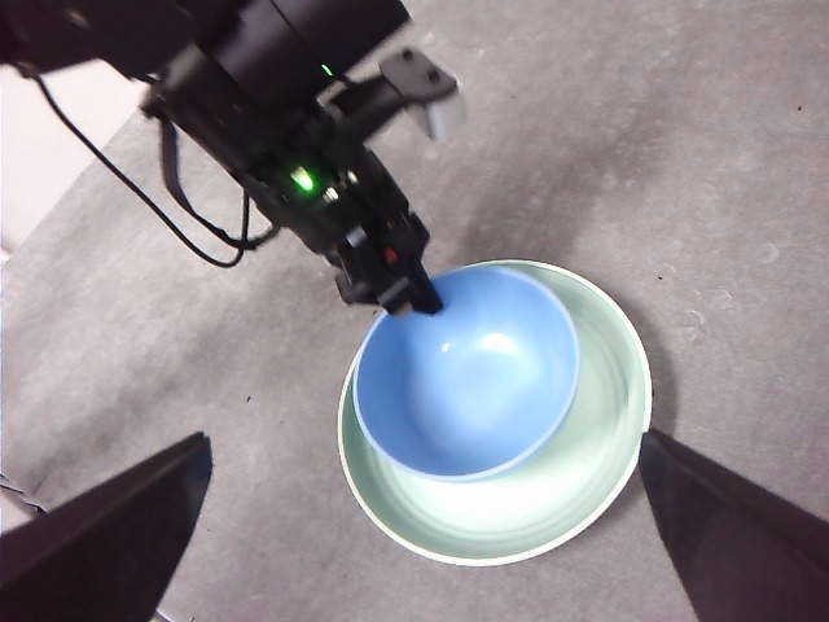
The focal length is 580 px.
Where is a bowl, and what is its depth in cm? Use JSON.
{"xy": [465, 376], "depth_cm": 38.6}
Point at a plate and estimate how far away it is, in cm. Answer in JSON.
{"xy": [583, 473], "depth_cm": 33.8}
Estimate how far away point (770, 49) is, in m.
0.451
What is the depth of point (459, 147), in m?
0.529
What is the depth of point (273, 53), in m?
0.243
